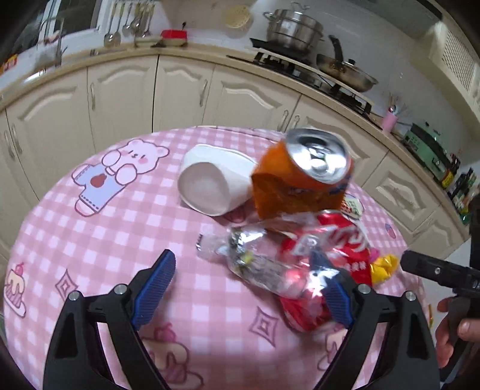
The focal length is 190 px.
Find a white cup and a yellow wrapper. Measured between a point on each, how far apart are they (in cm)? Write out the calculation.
White cup: pixel (210, 183), depth ≈ 14.6 cm
Yellow wrapper: pixel (384, 267), depth ≈ 14.5 cm
Offset across the image ≈ 19.8 cm
Depth offset = 14.6 - 14.5 = 0.1 cm
Straight-line distance = √(offset across the image² + depth offset²) = √(19.8² + 0.1²) = 19.8 cm
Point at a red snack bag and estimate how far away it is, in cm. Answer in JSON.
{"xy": [339, 249], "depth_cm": 12.9}
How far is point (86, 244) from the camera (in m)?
0.11
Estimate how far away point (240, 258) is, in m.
0.13
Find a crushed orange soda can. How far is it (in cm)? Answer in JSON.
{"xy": [303, 174], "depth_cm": 11.8}
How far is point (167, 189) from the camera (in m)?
0.18
